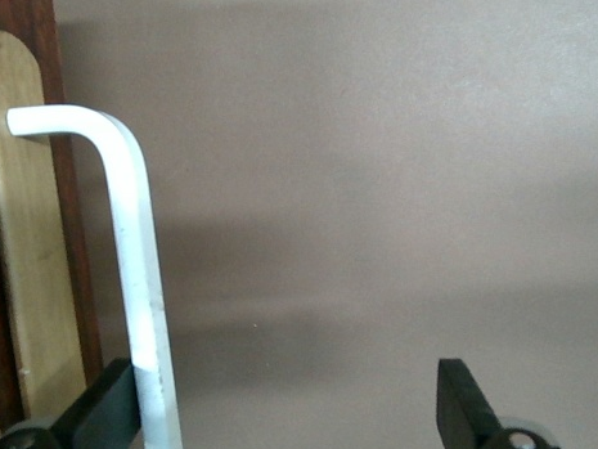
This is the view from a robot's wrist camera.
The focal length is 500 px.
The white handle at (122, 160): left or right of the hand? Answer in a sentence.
With the gripper as reference, the white handle at (122, 160) sits to the left.

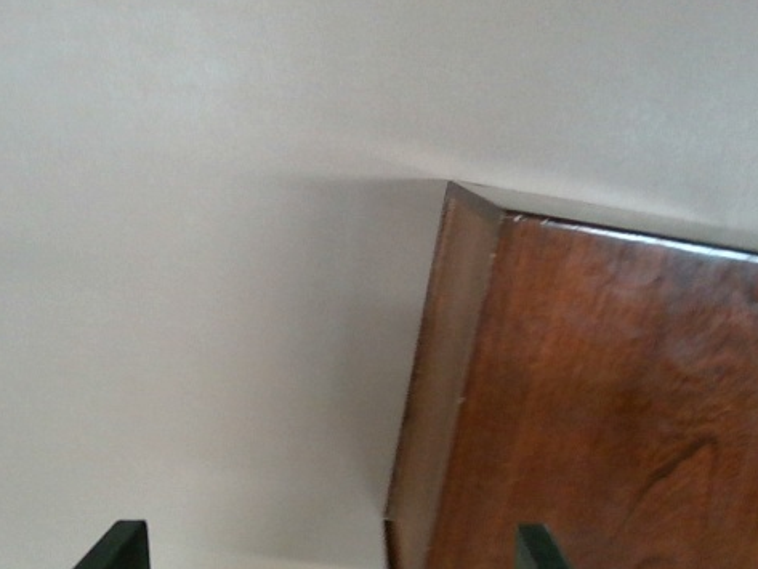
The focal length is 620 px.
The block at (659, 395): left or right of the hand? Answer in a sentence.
With the gripper as reference, the block at (659, 395) sits to the right.

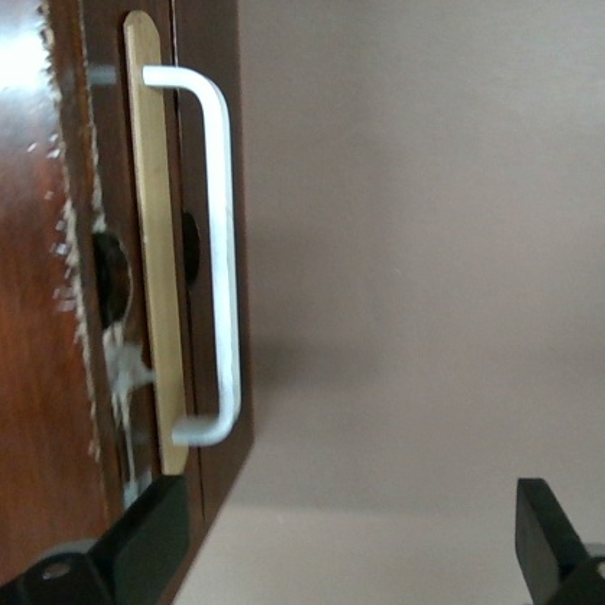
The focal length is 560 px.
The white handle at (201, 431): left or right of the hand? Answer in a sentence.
With the gripper as reference, the white handle at (201, 431) sits to the left.

